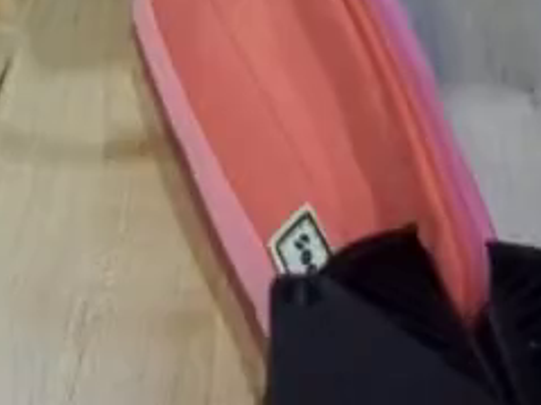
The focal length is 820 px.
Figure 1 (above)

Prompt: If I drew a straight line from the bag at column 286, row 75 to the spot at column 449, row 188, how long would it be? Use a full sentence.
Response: A string stretched from the bag at column 286, row 75 to the spot at column 449, row 188 would measure 2.3 inches.

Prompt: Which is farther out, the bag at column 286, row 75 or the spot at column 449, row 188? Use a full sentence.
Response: Of the bag at column 286, row 75 and the spot at column 449, row 188, the more remote from the camera is the bag at column 286, row 75.

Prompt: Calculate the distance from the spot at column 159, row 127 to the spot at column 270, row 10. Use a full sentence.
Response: The spot at column 270, row 10 lies at a distance from the spot at column 159, row 127 of about 4.0 inches.

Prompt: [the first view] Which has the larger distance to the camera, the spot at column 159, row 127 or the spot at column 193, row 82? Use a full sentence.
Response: Between the spot at column 159, row 127 and the spot at column 193, row 82, the object deeper in the scene is the spot at column 159, row 127.

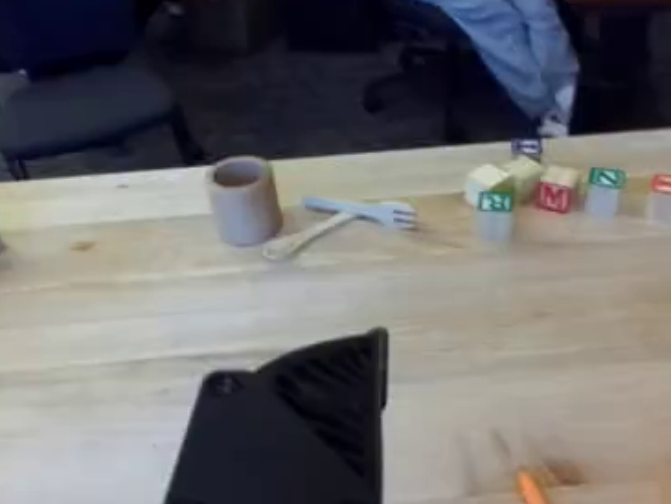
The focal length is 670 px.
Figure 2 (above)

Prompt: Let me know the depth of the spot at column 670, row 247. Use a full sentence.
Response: The camera is separated from the spot at column 670, row 247 by 21.4 inches.

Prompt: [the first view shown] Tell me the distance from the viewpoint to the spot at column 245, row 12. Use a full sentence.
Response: Looking through the camera, the spot at column 245, row 12 is about 8.9 inches away.

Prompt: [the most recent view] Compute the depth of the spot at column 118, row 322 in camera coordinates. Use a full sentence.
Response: Relative to the camera, the spot at column 118, row 322 sits at a depth of 21.6 inches.

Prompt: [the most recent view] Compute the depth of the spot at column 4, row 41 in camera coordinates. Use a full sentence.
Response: In camera coordinates, the spot at column 4, row 41 has a depth of 79.7 inches.

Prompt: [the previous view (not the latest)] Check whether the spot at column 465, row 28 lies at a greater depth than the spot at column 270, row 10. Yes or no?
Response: Yes.

